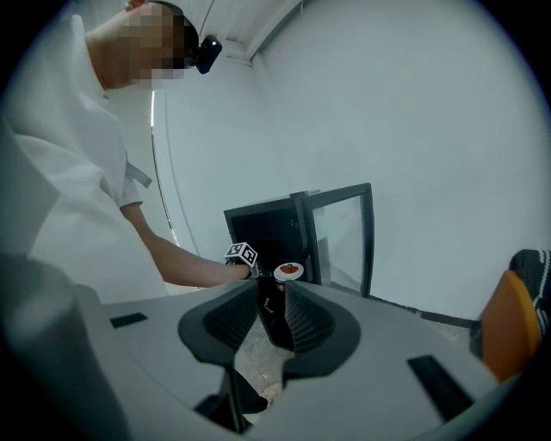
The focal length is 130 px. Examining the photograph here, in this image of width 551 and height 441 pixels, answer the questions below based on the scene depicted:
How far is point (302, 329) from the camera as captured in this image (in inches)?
3.15

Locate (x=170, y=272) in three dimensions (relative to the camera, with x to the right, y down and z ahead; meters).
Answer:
(-0.270, 0.138, 0.266)

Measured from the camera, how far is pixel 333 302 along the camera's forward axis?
0.07m

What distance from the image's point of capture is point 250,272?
16.17 inches

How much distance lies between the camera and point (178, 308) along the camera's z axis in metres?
0.05

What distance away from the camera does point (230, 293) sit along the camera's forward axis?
0.08 meters

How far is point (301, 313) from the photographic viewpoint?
82 millimetres

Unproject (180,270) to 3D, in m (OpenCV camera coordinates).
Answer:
(-0.249, 0.135, 0.280)

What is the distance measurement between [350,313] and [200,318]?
7.6 cm

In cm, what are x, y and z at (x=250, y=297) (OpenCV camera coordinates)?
(-2.0, 6.3, 9.4)

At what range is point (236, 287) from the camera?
8.9cm

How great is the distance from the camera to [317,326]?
0.214ft

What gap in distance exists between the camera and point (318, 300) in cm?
7.1
